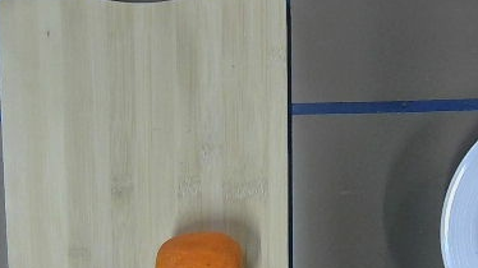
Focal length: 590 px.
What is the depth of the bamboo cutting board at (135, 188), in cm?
51.9
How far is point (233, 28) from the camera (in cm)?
50.2
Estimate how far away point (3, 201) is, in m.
0.53
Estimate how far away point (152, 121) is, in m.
0.51
